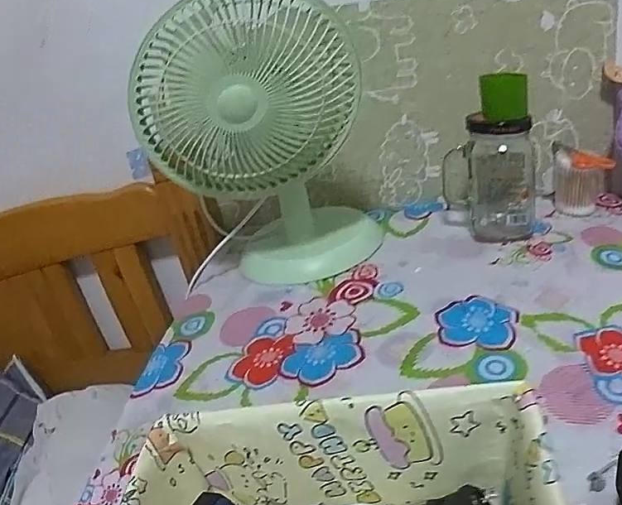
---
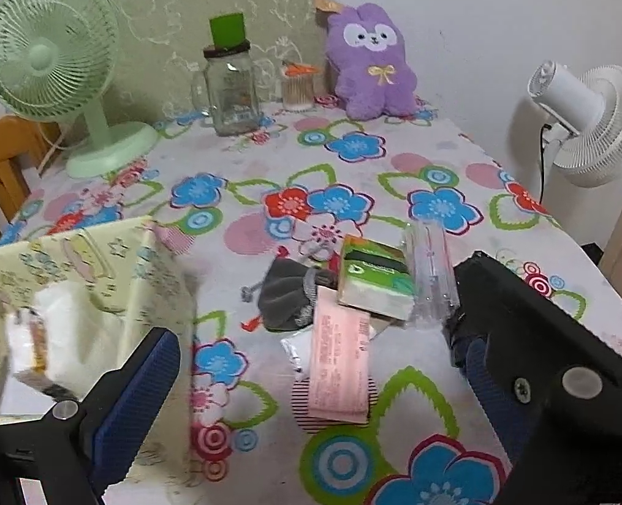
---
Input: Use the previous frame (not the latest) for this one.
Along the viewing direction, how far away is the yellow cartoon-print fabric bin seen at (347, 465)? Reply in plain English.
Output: The z-distance from the camera to the yellow cartoon-print fabric bin seen at (347, 465) is 9.6 inches.
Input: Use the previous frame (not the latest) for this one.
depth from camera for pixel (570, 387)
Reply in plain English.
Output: Measured from the camera, pixel (570, 387) is 12.9 inches away.
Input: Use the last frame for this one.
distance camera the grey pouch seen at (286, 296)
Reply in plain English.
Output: The distance between the camera and the grey pouch seen at (286, 296) comes out to 10.6 inches.
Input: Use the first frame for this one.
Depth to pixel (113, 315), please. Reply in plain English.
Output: The distance between the lens and pixel (113, 315) is 33.1 inches.
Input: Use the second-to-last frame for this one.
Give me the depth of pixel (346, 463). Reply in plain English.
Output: Along the camera's viewing axis, pixel (346, 463) is 9.6 inches out.
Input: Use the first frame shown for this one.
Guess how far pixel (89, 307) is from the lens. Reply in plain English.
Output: Seen from the camera, pixel (89, 307) lies at a depth of 33.5 inches.
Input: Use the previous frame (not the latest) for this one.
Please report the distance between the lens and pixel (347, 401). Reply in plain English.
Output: The scene depth at pixel (347, 401) is 9.2 inches.
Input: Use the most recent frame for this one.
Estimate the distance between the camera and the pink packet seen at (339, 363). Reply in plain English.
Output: Along the camera's viewing axis, the pink packet seen at (339, 363) is 9.3 inches out.
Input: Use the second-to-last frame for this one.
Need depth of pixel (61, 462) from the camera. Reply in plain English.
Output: The camera is separated from pixel (61, 462) by 19.6 inches.
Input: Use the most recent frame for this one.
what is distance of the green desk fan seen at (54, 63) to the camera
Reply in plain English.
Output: The estimated depth of the green desk fan seen at (54, 63) from the camera is 13.8 inches.
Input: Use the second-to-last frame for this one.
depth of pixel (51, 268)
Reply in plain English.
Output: The camera sees pixel (51, 268) at a depth of 31.4 inches.
